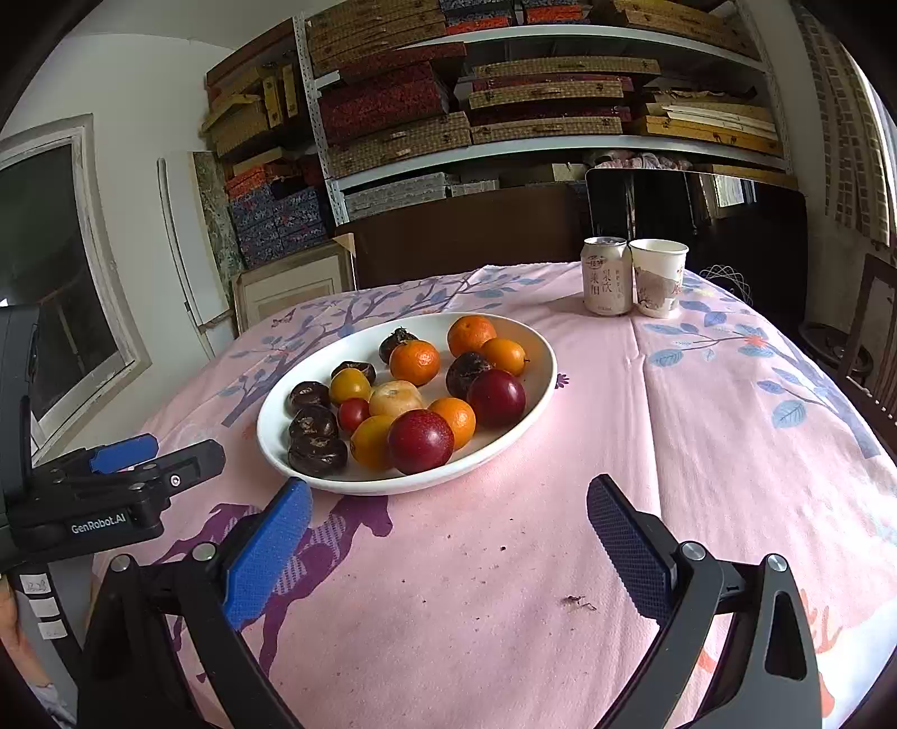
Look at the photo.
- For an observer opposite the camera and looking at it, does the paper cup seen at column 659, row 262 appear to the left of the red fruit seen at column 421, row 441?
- yes
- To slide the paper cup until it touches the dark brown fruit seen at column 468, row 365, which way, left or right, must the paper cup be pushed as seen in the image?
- left
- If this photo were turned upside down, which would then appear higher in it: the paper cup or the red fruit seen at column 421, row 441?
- the red fruit
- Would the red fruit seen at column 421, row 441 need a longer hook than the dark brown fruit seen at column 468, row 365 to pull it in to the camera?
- no
